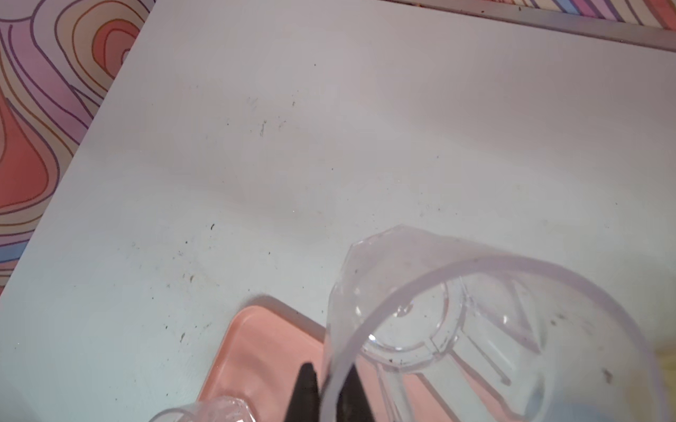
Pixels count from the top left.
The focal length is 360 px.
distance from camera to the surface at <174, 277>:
0.456m
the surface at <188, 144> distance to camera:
0.494m
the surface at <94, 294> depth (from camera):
0.485m
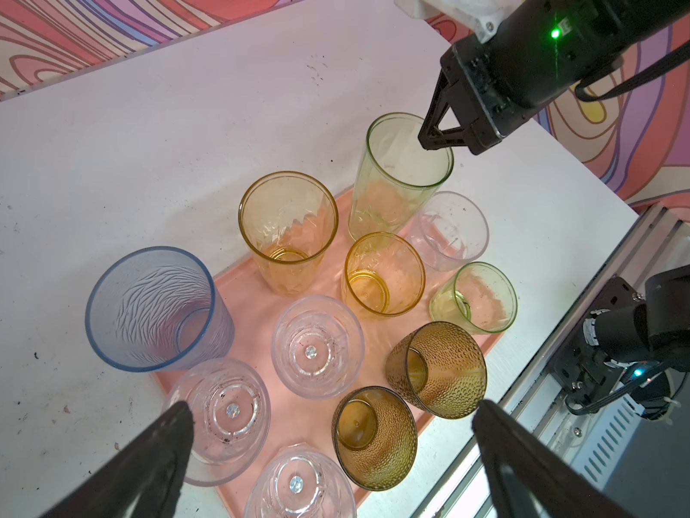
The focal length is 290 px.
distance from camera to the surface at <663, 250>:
0.495m
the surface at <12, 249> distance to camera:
0.317m
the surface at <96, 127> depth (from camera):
0.393m
